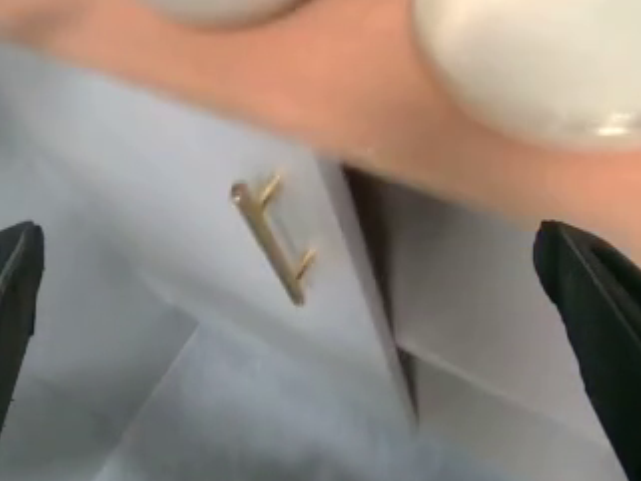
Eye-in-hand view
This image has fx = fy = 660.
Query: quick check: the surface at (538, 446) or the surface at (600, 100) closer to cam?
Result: The surface at (600, 100)
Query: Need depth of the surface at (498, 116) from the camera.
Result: About 0.274 metres
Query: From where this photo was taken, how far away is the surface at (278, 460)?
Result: About 1.003 metres
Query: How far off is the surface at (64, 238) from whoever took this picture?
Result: About 0.763 metres
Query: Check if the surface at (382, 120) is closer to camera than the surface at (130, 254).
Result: Yes
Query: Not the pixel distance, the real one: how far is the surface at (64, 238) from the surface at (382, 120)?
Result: About 0.581 metres
